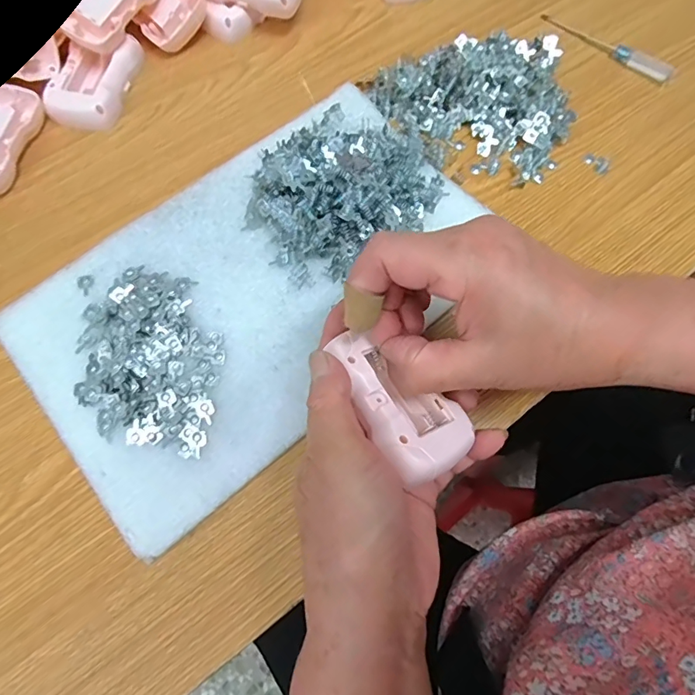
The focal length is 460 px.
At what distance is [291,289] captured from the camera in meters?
0.305

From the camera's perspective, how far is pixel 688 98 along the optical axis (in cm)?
38.8

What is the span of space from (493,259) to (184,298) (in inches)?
7.85

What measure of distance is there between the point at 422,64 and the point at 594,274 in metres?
0.265

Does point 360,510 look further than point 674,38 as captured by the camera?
No

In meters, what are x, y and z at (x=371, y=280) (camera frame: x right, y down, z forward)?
(0.011, -0.030, 0.207)

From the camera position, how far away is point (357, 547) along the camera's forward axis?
0.596 ft

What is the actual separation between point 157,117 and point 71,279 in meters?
0.151

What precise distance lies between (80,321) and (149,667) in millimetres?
204

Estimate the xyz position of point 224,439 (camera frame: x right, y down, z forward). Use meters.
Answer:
(-0.073, 0.055, 0.275)

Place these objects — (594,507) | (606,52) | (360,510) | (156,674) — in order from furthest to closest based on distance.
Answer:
(606,52)
(594,507)
(156,674)
(360,510)

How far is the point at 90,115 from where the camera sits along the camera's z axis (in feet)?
1.130

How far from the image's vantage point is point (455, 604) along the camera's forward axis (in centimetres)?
33.6

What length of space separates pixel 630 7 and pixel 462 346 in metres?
0.418

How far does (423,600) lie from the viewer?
202 mm

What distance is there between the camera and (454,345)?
0.699 ft

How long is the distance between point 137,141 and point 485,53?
28.3 cm

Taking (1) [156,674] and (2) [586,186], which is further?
(2) [586,186]

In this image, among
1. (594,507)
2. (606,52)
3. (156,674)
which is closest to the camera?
(156,674)

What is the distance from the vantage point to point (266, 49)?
1.269ft

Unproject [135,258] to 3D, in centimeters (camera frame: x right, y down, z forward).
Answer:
(-14.3, -6.0, 31.2)

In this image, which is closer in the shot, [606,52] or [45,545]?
[45,545]

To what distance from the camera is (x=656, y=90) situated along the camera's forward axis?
0.388 meters
